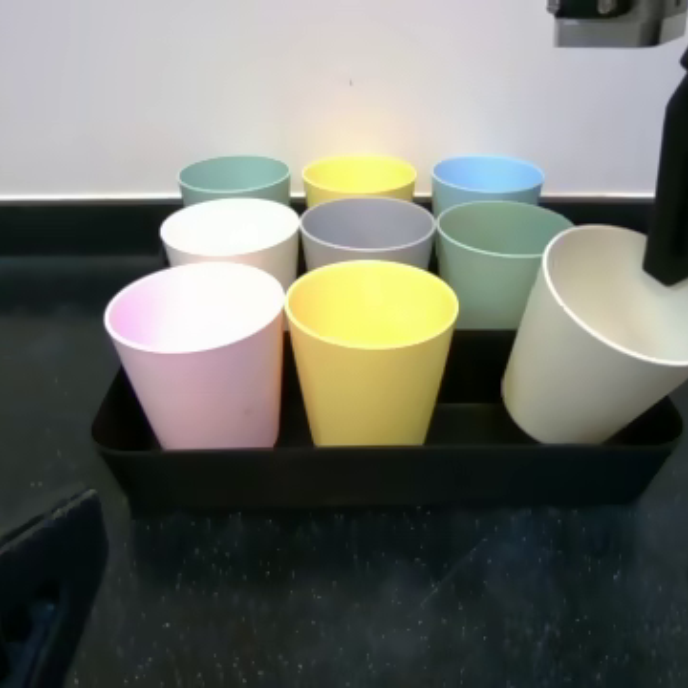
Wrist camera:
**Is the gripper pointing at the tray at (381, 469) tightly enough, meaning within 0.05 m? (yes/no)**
no

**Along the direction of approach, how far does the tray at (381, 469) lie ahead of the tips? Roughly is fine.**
roughly 0.14 m

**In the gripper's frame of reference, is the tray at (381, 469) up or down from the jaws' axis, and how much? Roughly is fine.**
down by 0.09 m

